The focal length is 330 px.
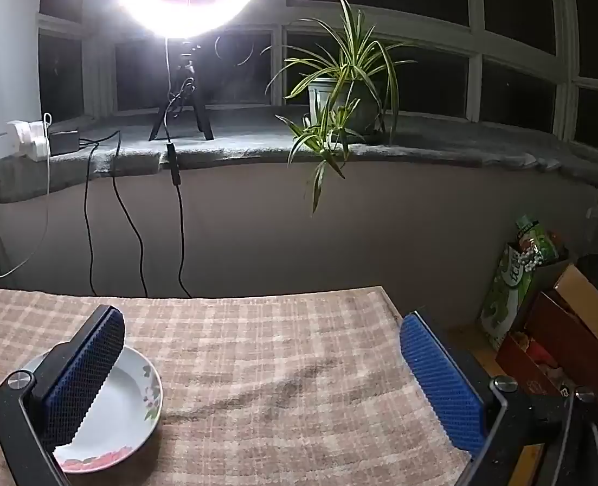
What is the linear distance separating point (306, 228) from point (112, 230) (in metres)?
0.355

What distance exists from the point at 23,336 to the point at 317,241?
51.5cm

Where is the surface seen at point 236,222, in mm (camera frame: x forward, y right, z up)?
(568, -107, 35)

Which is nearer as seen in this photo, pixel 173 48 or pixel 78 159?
pixel 78 159

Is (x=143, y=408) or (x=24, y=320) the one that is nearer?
(x=143, y=408)

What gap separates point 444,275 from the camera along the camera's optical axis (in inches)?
27.64

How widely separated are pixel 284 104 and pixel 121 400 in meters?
1.180

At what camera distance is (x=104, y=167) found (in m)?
0.489

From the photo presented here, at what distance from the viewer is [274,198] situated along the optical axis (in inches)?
22.02

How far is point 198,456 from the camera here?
0.833 feet

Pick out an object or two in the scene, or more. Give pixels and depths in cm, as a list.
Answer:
- plate [128, 402]: 28.8 cm
- checked cloth [285, 416]: 30.9 cm

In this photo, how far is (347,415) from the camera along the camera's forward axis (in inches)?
12.29

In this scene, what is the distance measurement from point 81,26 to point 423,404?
1.411 metres

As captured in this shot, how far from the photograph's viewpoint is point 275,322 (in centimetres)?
44.3

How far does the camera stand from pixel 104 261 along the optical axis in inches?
22.32

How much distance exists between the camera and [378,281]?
673mm

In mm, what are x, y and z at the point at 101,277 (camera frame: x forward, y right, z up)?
(581, -391, -76)

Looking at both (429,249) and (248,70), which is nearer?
(429,249)
